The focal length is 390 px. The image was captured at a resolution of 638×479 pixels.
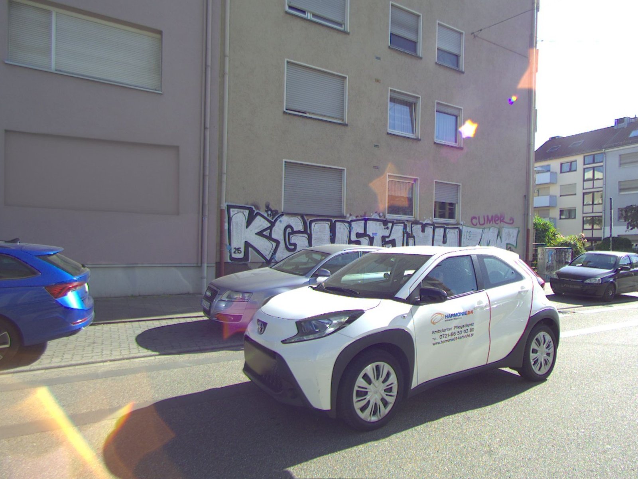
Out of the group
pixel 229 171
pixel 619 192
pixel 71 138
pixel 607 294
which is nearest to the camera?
pixel 71 138

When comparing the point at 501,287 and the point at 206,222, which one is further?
the point at 206,222

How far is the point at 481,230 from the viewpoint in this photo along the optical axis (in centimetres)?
1525

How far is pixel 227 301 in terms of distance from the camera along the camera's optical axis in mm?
6198

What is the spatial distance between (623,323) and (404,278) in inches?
220

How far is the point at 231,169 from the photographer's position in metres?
10.5

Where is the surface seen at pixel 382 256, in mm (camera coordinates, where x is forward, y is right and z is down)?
(5149, 836, 214)

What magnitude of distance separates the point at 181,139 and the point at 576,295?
12.1 meters

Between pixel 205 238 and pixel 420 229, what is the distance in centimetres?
744

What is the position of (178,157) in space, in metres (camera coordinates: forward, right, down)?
(9.85, -3.46, -1.95)

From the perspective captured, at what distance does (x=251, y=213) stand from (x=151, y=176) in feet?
8.51

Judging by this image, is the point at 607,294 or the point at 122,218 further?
the point at 607,294

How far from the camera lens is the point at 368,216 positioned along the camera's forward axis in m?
12.6

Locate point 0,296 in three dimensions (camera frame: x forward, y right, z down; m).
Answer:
(4.79, -3.75, 0.65)

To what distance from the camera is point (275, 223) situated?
36.5ft

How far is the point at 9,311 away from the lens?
15.8 ft

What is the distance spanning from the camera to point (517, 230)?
16.3 m

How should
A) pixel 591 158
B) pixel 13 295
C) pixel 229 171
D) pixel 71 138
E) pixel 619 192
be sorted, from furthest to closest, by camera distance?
pixel 591 158 → pixel 619 192 → pixel 229 171 → pixel 71 138 → pixel 13 295

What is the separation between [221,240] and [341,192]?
3.98 m

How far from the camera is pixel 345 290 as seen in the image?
416 centimetres

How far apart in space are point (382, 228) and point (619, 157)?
43034mm

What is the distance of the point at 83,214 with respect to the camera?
893 cm

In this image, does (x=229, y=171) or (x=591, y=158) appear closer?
(x=229, y=171)
